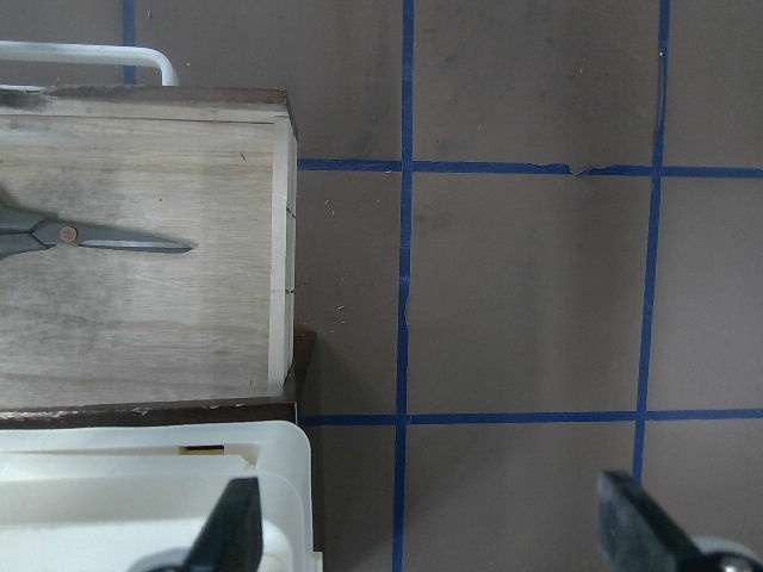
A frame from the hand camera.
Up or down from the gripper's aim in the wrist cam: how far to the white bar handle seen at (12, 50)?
Up by 18.7 centimeters.

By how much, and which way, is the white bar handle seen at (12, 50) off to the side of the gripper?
Left by 24.8 centimeters.

